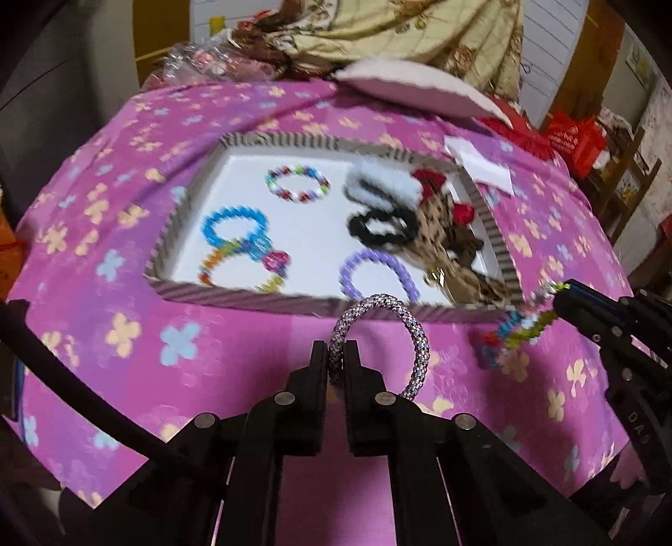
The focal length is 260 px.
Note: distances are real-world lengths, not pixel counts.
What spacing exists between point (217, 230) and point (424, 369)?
0.734 feet

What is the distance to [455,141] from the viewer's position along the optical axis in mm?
412

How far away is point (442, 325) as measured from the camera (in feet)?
0.706

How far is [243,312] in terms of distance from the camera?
200 mm

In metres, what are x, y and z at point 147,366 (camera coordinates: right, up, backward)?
(-0.153, -0.068, -0.160)

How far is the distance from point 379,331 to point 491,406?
0.127 meters

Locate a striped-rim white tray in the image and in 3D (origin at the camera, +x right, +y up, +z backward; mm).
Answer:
(235,294), at (-72, -9, -174)

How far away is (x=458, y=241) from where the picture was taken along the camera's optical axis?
240 mm

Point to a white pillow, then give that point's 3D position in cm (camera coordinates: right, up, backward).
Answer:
(420, 88), at (17.2, 39.5, -39.8)

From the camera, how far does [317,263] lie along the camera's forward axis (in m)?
0.232

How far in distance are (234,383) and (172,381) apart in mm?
52

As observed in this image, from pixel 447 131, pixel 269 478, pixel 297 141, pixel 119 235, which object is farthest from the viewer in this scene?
pixel 447 131

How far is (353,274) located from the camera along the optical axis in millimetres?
231

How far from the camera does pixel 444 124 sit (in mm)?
458

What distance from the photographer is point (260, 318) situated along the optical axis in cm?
19.9

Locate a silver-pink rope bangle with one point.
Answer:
[416,332]

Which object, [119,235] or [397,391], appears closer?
[397,391]

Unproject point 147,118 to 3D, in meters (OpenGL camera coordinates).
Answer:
(-0.423, 0.367, -0.373)

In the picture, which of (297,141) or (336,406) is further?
(297,141)

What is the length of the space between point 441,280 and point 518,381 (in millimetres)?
133
